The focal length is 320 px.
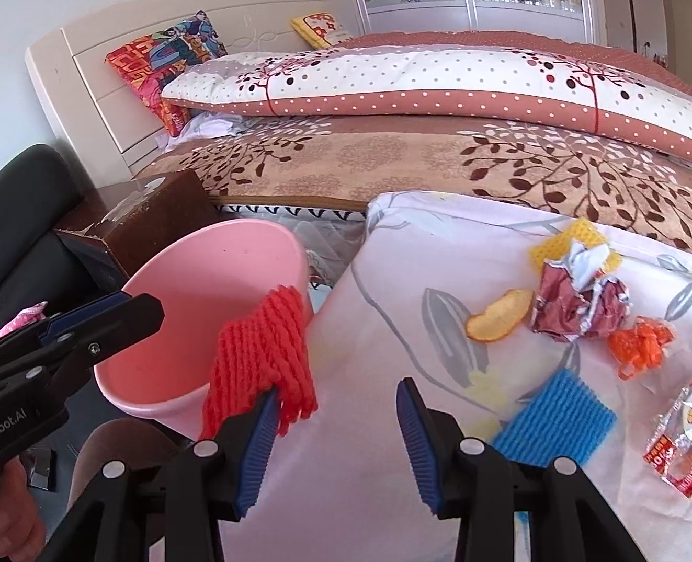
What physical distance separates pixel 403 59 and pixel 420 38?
950mm

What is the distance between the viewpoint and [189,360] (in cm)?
35.8

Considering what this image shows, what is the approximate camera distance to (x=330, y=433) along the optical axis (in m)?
0.180

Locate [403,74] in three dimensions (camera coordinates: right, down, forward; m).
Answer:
(0.098, -0.358, 0.467)

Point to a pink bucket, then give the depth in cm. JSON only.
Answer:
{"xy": [218, 275], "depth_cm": 36.2}

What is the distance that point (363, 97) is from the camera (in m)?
0.512

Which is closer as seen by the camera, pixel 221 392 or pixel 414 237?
pixel 221 392

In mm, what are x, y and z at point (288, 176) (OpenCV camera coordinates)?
(-85, -157, 460)

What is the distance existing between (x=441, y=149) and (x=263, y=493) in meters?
0.428

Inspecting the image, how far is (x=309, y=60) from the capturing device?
567 mm

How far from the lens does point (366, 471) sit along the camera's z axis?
0.522 ft

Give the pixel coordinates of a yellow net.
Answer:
(553, 247)

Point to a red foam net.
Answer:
(260, 355)

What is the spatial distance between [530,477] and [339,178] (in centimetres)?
40.5

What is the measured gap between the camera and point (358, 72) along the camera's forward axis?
0.501 meters

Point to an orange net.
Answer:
(642, 344)

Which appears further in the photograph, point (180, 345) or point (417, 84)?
point (417, 84)

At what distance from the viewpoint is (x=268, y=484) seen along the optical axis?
0.521 ft

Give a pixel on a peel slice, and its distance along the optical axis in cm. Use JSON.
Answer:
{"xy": [500, 314], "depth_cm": 20.2}

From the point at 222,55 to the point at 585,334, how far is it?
1204 mm

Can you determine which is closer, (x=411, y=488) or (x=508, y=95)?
(x=411, y=488)

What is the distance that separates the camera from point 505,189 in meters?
0.319

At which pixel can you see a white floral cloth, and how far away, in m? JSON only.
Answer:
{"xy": [396, 501], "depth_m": 0.143}
